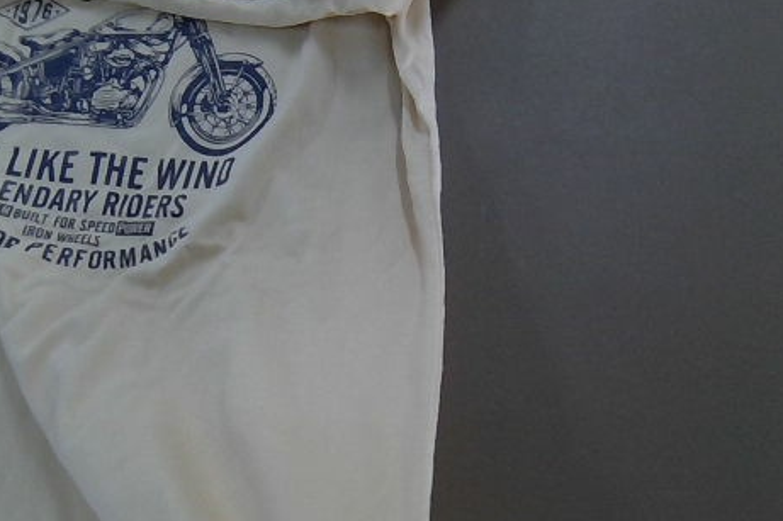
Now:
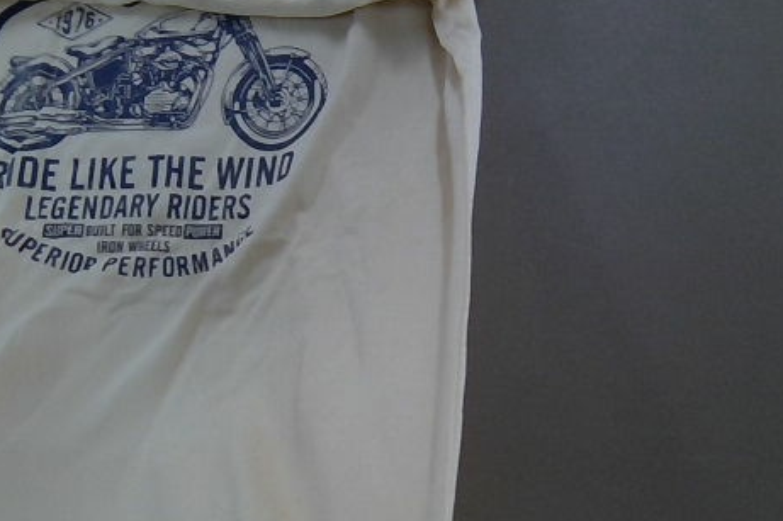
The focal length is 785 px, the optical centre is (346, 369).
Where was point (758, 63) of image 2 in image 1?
[731, 91]
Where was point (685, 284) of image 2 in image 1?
[661, 314]
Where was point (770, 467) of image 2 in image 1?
[751, 502]
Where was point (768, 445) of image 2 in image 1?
[748, 480]
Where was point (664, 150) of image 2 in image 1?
[638, 177]
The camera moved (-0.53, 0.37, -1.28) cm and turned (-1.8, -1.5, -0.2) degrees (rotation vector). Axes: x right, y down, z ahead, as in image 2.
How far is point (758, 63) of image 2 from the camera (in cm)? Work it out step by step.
In image 1: (731, 91)
Lens distortion: small
Without the rotation = (731, 91) rotated by (1.8, 1.5, 0.2) degrees = (763, 60)
Shift in x = 763 − 758 = 5 px, too small to triangulate
Depth by eye ≈ 36.7 cm
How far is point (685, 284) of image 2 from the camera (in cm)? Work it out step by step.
In image 1: (661, 314)
Lens distortion: small
Without the rotation = (661, 314) rotated by (1.8, 1.5, 0.2) degrees = (686, 290)
Shift in y = 290 − 284 = 6 px, too small to triangulate
Depth by eye ≈ 35.0 cm
